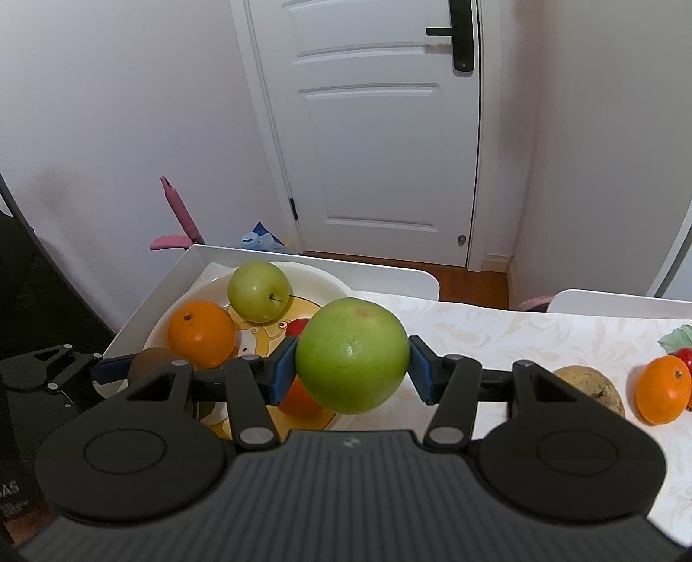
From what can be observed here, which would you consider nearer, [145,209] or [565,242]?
[565,242]

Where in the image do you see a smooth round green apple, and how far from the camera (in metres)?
[353,357], 0.113 metres

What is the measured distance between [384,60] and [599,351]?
101.1cm

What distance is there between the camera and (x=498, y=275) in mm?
1327

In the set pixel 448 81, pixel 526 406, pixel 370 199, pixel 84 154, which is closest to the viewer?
pixel 526 406

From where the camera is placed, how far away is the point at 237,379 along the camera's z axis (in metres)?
0.082

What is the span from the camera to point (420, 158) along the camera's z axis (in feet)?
3.615

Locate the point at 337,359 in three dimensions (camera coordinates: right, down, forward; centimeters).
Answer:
(-0.4, 3.4, 11.3)

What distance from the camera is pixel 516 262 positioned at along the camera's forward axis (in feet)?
3.803

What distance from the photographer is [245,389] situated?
0.077 metres

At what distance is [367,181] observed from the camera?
4.053 feet

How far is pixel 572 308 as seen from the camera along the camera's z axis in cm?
24.4

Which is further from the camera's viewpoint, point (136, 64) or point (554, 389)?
point (136, 64)

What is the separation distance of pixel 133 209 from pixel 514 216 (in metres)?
1.287

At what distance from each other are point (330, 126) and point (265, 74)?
32.8cm

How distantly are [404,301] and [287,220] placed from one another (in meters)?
1.248

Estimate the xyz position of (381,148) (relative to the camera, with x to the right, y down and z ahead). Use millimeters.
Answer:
(115, -427, 1122)

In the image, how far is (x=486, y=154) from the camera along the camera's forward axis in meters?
1.004
